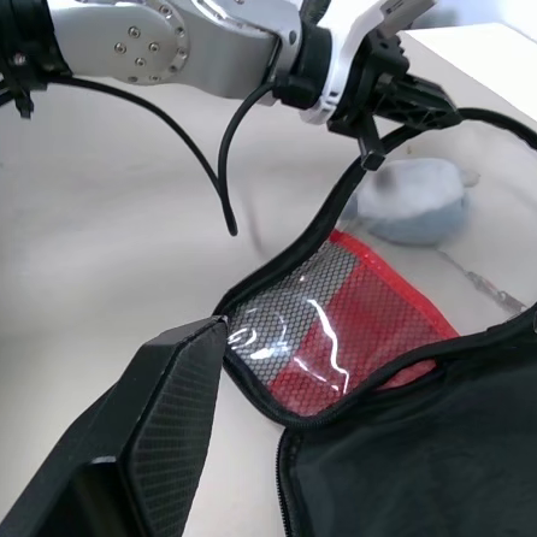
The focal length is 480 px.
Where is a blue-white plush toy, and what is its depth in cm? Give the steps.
Location: (408, 204)
Endpoints: (396, 242), (423, 160)
Size in pixels = sqrt((423 - 396)^2 + (242 - 160)^2) = 86 px
Actual size ≈ 6.8 cm
Distance from the camera = focal length * actual size / size in pixels = 480 * 6.8 / 86 = 38.0 cm
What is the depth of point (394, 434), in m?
0.245
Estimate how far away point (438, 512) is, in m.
0.219
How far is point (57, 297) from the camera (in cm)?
30.3
